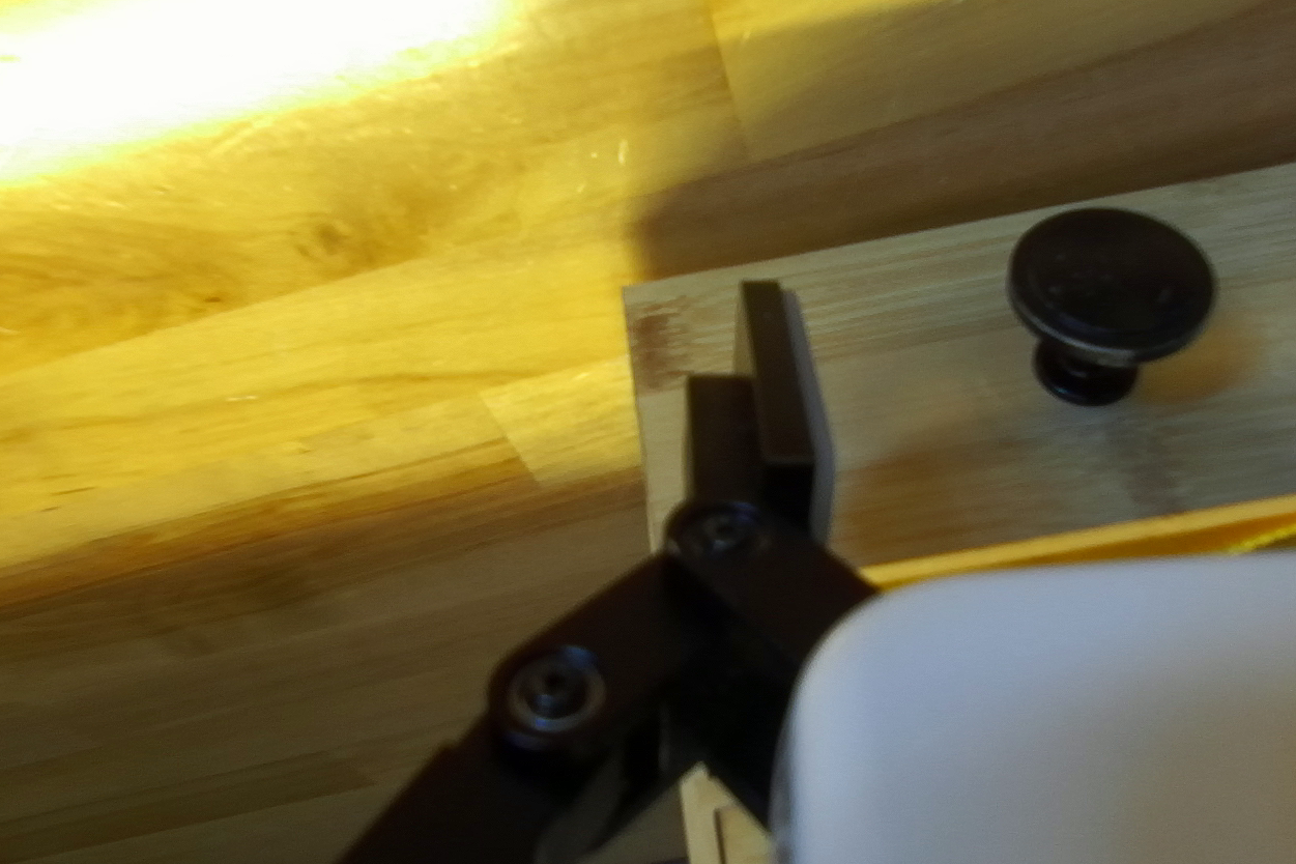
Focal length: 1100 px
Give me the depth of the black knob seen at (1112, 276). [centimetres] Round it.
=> 17 centimetres
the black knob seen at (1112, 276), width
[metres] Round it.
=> 0.03 metres
